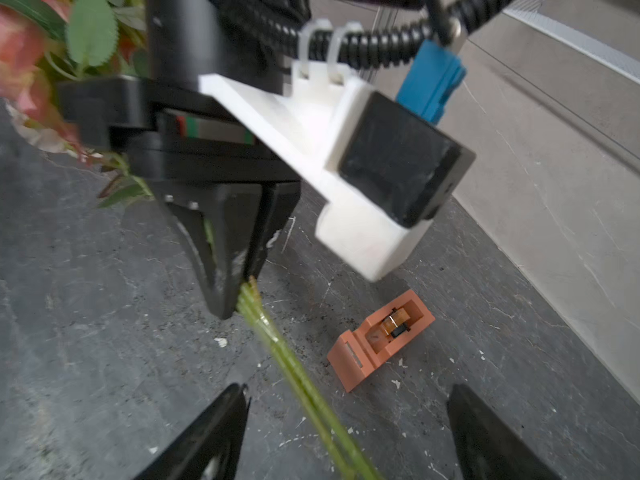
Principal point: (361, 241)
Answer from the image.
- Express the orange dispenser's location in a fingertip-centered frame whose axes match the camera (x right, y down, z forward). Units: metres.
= [0.027, 0.043, 0.199]
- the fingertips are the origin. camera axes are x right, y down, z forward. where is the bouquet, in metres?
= [-0.180, -0.161, 0.064]
